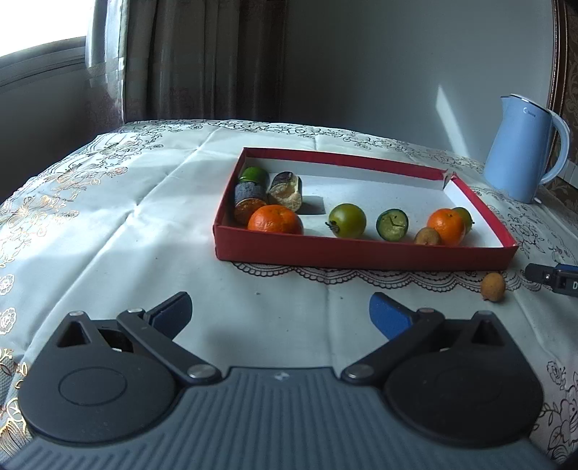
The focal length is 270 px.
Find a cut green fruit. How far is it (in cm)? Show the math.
Location: (392, 226)
Endpoints: (381, 213), (404, 236)
Size in pixels = √((404 - 381)² + (236 - 213)²) = 33 px
Actual size ≈ 3.0 cm
Distance = focal length · actual size / size in pixels = 270 · 3.0 / 33 = 24.5 cm
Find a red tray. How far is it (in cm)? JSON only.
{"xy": [378, 185], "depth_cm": 35.7}
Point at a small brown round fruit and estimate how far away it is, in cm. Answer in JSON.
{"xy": [492, 287], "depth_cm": 18.3}
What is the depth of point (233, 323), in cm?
16.5
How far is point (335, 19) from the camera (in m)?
0.93
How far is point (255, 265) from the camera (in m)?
0.21
